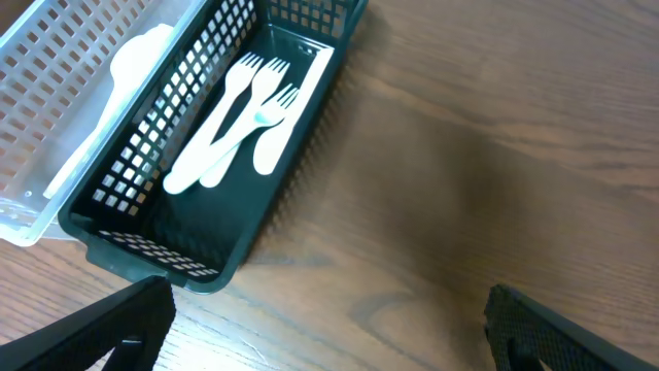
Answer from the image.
Tell me whether the jaws would still fall short of the white fork near (x=241, y=72) once pushed 6 inches along their axis. Reply YES or NO.
=> YES
which direction should the robot hand go, and how much, to face the white basket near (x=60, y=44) straight on
=> 9.6 inches to the left and 2.4 inches up
How far sideways must you move the gripper to be aligned with the white fork near (x=241, y=72)?
=> 3.6 inches to the left
In the wrist camera's image, what's the vertical gap between the white fork near (x=241, y=72) and the gripper's pointing direction?
=> 1.3 inches up
What is the forward (approach-axis) distance from the jaw tips to the white basket?
=> 9.9 inches
